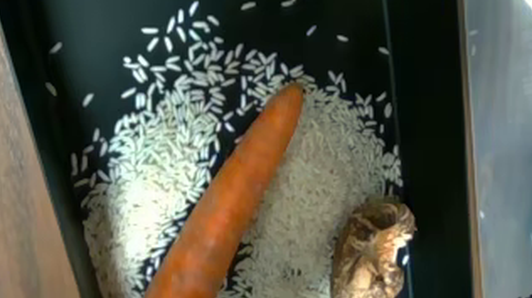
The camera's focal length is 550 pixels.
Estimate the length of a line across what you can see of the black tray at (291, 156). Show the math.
Real size ~ 19.1 cm
Edges: (47, 182), (466, 138)
Apparent size = sqrt((466 - 47)**2 + (182 - 138)**2) = 421 px
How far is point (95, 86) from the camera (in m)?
0.226
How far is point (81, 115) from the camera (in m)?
0.226
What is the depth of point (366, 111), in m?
0.281
